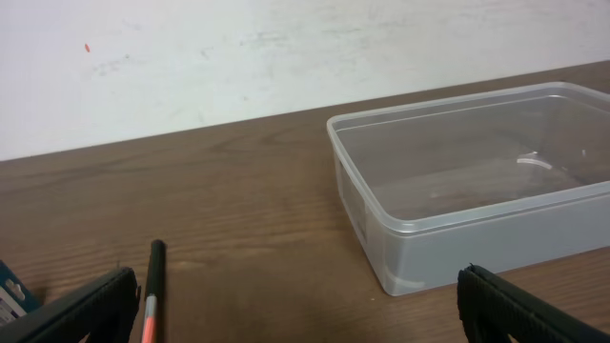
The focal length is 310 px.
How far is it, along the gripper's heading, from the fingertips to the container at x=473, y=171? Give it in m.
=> 0.299 m.
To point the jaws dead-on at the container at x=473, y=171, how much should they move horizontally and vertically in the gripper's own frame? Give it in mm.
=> It's 221 mm to the right and 108 mm down.
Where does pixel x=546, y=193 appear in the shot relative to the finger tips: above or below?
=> In the shot, pixel x=546, y=193 is above the finger tips.
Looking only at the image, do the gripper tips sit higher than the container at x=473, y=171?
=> No.
